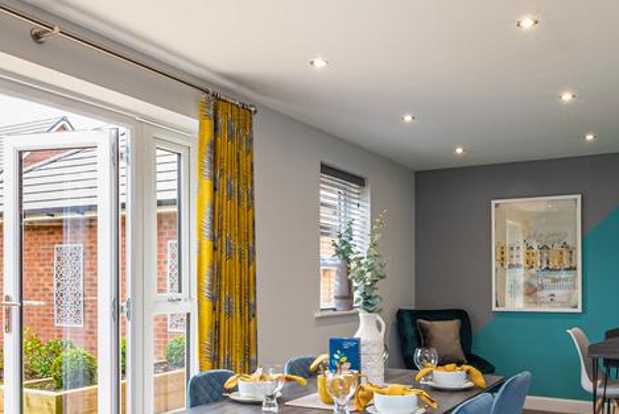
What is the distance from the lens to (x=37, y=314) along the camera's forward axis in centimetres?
343

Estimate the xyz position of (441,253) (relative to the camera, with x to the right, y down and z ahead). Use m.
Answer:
(1.40, 0.51, 6.70)

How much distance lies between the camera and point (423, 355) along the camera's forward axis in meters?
2.80

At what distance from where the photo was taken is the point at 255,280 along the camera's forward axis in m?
4.12

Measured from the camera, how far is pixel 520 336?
6188 mm

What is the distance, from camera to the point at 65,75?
314cm

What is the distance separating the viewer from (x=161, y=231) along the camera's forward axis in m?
3.88

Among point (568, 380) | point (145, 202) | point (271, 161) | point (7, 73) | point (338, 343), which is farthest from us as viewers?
point (568, 380)

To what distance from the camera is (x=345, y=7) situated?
9.70ft

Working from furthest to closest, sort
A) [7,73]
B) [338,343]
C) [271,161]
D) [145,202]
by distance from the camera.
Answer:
[271,161] > [145,202] > [7,73] > [338,343]

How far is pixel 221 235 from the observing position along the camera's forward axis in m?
3.83

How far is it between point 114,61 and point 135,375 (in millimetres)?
1671

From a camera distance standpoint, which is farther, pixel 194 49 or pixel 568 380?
pixel 568 380

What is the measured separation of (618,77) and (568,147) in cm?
196

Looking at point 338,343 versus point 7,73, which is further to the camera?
point 7,73

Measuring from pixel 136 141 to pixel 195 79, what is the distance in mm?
501

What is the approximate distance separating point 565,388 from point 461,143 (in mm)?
2578

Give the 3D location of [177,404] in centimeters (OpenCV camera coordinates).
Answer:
(-79, 120, 382)

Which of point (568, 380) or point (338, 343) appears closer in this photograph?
point (338, 343)

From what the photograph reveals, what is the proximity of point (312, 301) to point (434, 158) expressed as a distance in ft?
7.43

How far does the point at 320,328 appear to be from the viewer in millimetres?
4855

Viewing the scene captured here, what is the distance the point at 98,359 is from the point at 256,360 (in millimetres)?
980

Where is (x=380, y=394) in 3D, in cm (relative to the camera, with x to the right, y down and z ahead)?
(25, 66, 218)
